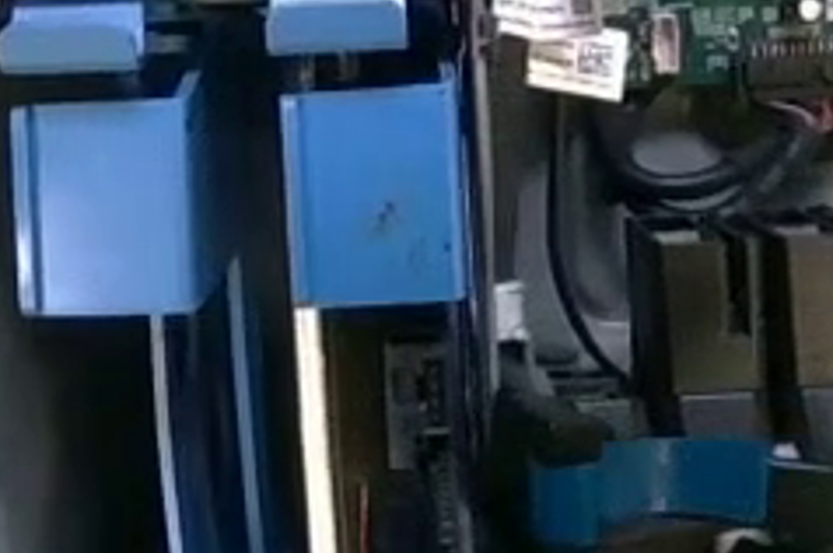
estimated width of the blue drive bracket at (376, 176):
22 millimetres
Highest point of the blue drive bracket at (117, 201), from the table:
159 millimetres
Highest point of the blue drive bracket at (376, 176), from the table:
158 millimetres
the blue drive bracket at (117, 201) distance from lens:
169 millimetres
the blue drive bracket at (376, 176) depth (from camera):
166 millimetres
